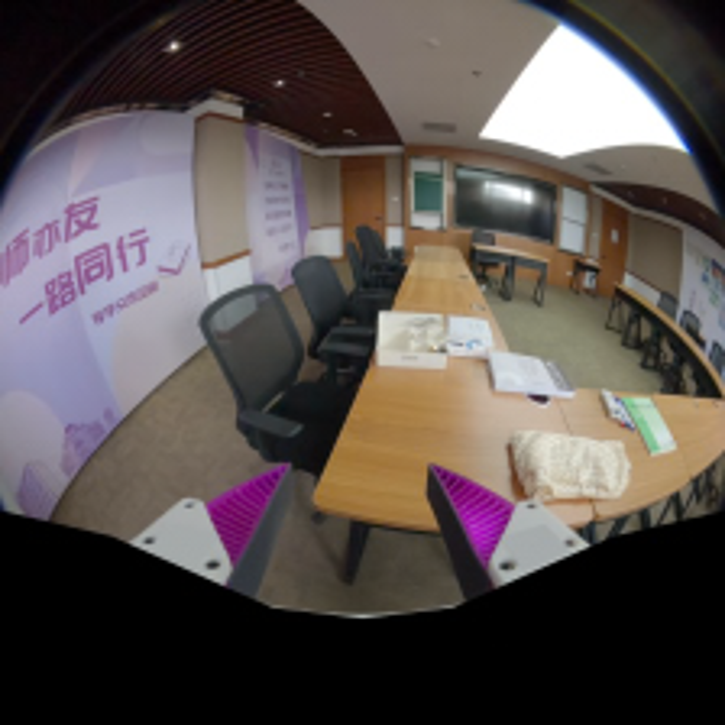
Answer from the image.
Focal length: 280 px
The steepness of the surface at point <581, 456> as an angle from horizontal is 2 deg.
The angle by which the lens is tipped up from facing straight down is 59 deg.
